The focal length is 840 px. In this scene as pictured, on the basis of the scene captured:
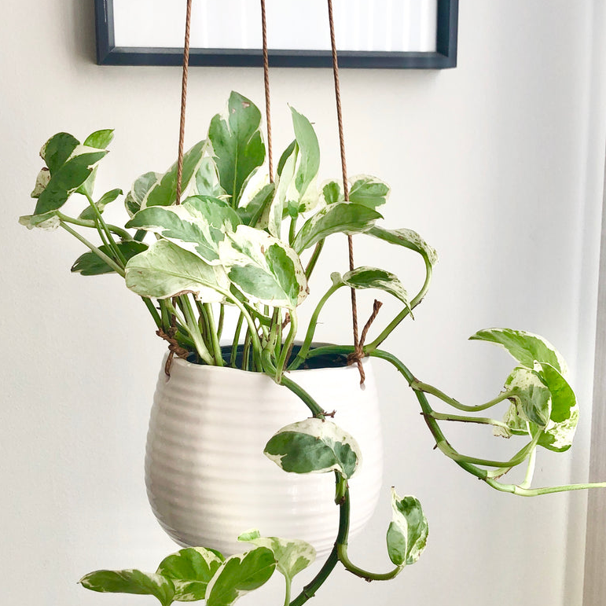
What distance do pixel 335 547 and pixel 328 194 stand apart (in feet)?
0.92

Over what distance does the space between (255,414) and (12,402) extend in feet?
1.47

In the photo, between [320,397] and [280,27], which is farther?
[280,27]

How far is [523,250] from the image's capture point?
3.60 feet

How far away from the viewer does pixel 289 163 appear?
1.92ft

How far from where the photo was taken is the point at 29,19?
88 cm

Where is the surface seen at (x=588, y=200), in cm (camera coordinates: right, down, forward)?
(39, -14, 112)

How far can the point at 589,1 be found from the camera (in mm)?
1071

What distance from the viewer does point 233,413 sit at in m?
0.57

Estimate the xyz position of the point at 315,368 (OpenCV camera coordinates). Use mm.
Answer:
(10, 53, 673)

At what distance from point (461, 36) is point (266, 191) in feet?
1.67

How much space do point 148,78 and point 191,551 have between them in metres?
0.56

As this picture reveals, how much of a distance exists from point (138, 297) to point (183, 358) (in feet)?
1.07

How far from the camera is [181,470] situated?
1.93 ft

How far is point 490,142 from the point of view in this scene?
1.06 metres

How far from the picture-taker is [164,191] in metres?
0.63

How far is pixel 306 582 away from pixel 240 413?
559 millimetres

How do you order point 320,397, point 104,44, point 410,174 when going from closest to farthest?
point 320,397 → point 104,44 → point 410,174

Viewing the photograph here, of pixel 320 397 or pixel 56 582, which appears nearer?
pixel 320 397

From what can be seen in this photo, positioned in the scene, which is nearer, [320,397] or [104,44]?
[320,397]

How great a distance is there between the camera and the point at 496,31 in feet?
3.41

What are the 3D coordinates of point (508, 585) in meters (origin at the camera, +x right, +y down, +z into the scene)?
(0.29, 0.40, 1.15)

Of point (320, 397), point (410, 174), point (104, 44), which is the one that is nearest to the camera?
point (320, 397)
